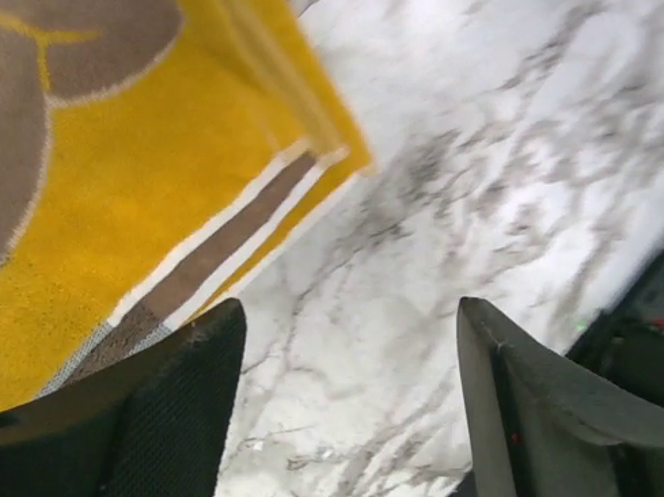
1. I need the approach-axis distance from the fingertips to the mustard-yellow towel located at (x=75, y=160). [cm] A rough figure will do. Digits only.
8
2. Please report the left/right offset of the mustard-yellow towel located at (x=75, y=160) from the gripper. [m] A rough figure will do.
0.10 left
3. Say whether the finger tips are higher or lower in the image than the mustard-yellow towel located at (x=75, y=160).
lower
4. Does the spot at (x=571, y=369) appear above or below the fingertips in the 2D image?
below
